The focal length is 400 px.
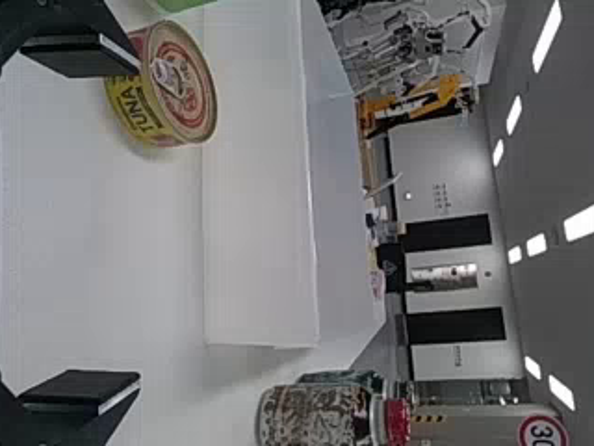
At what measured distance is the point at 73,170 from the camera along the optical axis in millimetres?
227

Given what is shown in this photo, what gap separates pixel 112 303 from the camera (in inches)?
9.48

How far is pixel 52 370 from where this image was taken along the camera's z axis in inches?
8.02

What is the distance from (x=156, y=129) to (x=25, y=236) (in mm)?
101

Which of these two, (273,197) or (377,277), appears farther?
(377,277)

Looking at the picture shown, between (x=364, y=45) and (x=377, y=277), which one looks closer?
(x=377, y=277)

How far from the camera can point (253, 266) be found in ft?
1.030

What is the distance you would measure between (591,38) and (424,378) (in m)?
8.125

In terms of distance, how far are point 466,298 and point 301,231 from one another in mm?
9915

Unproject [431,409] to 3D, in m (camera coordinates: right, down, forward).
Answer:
(2.586, 3.592, 7.517)

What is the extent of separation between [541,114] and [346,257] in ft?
19.389

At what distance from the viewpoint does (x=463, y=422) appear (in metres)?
6.996

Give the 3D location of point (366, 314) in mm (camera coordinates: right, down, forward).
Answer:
(94, 124, 537)

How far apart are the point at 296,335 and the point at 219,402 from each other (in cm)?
9.7

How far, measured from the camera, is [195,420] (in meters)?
0.298

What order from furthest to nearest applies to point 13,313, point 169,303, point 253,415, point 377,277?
point 377,277 > point 253,415 > point 169,303 > point 13,313

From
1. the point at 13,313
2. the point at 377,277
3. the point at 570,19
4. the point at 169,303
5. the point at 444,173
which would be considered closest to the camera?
the point at 13,313

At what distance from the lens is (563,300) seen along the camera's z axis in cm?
520.3

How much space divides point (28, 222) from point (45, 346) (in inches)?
2.34

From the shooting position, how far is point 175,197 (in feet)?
1.017

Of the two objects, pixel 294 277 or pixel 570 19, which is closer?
pixel 294 277

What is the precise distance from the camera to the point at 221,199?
13.26 inches

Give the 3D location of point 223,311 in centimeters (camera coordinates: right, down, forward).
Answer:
(-5.6, 6.8, 31.8)
